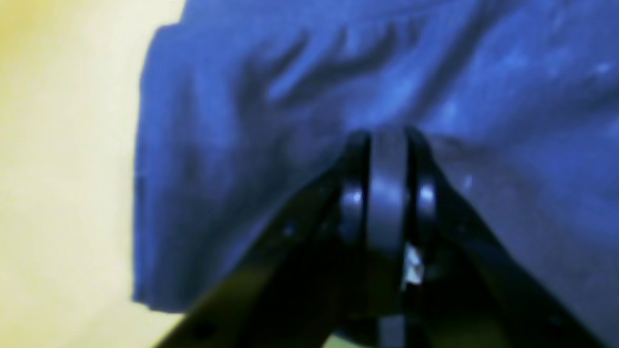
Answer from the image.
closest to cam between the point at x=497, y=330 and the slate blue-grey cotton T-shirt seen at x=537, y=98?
That would be the point at x=497, y=330.
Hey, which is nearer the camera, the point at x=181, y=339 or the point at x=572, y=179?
The point at x=181, y=339, I think.
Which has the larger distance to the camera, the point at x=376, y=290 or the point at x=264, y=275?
The point at x=376, y=290, it's more distant.
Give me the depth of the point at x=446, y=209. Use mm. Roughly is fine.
Roughly 87 millimetres.
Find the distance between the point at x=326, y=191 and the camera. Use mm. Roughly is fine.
Somewhere near 96 millimetres.
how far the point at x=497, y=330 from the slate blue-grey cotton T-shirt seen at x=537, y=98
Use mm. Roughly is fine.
Around 91 millimetres.
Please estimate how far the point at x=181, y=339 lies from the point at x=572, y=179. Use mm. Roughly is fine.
Looks like 115 millimetres.
